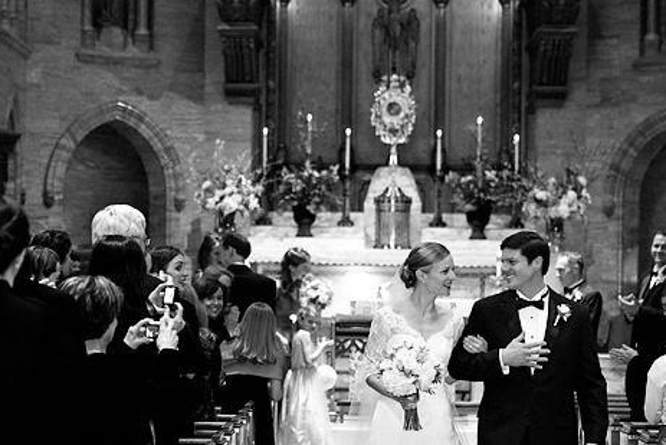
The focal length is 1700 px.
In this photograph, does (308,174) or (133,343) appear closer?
(133,343)

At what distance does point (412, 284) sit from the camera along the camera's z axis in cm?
813

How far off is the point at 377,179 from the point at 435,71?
3.02 meters

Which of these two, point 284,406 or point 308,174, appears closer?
point 284,406

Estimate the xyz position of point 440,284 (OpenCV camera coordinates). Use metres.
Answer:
(0.51, 0.29, 8.00)

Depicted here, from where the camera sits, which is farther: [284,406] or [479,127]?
[479,127]

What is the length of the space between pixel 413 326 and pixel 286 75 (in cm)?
1426

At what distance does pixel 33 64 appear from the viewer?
2031cm

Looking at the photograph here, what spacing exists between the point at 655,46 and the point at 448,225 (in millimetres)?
3594

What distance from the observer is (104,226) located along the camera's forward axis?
7735mm

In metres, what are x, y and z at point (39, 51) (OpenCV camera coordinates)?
(-3.54, -2.07, 20.38)

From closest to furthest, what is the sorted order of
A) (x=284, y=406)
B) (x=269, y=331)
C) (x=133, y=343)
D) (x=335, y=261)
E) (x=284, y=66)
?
1. (x=133, y=343)
2. (x=269, y=331)
3. (x=284, y=406)
4. (x=335, y=261)
5. (x=284, y=66)

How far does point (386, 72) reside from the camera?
2225cm

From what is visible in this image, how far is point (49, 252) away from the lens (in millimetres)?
7135

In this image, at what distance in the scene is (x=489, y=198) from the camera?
20.2 m

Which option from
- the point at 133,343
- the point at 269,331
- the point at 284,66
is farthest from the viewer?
the point at 284,66

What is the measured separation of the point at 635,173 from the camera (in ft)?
72.1

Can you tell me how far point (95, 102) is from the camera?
2088cm

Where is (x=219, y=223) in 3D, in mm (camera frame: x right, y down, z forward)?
(-1325, 16, 19769)

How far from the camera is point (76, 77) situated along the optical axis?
68.0 feet

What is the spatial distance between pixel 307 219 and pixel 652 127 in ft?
15.7

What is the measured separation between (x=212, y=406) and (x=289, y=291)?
14.6ft

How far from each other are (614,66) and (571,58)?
0.66m
